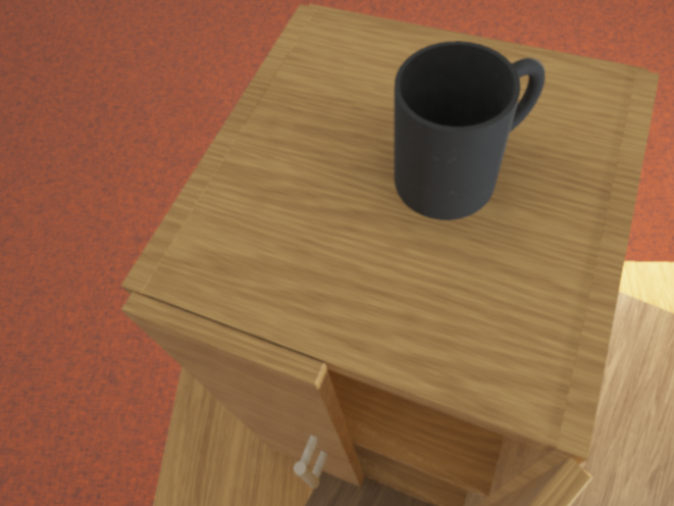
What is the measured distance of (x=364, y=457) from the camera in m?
0.762

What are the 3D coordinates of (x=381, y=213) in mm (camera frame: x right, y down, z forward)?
(30, -26, 375)

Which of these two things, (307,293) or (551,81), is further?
(551,81)

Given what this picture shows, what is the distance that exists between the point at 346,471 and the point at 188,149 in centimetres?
156.7

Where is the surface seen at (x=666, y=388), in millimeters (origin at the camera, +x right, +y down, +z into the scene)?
(462, 190, 786)

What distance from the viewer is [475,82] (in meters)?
0.342

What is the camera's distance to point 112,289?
5.705 feet

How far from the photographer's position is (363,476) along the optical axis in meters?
0.751

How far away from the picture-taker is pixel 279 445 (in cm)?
70.0

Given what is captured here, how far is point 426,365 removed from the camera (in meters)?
0.323

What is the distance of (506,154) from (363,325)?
161 mm

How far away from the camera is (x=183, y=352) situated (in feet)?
1.322

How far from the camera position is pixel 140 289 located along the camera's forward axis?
1.192ft

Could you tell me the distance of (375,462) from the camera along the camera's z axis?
2.486ft

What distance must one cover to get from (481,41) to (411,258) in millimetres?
207

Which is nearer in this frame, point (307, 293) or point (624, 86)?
point (307, 293)

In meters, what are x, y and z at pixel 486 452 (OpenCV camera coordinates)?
(0.140, 0.187, 0.524)

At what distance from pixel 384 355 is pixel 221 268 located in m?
0.121

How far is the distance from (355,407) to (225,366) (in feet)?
0.685

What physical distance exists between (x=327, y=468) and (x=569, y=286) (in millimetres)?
481
